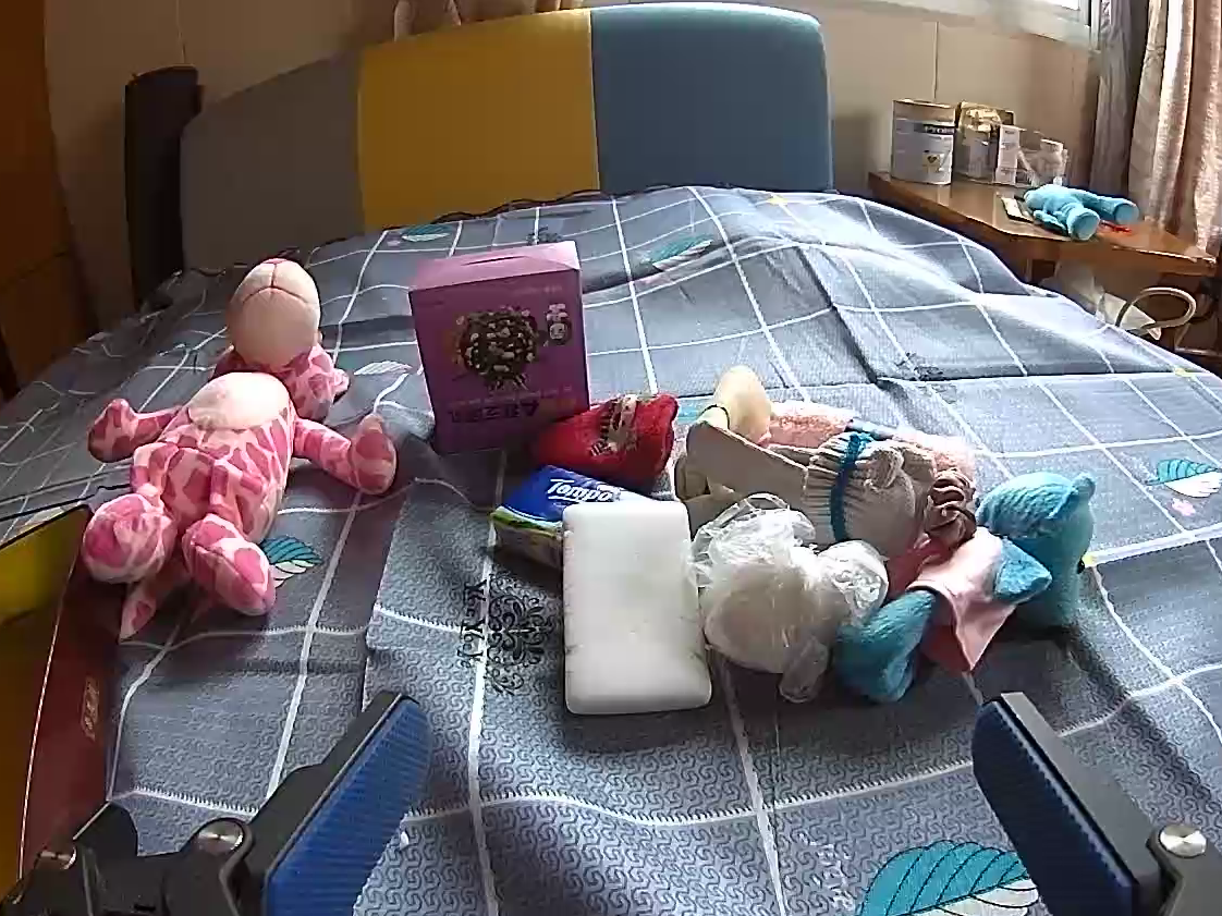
### I need the width of the white sponge located at (632, 623). (in centimetres) Leave out the unit.
5.4

### What's farther from the viewpoint: the purple box or the pink plush located at (196, 515)?
purple box

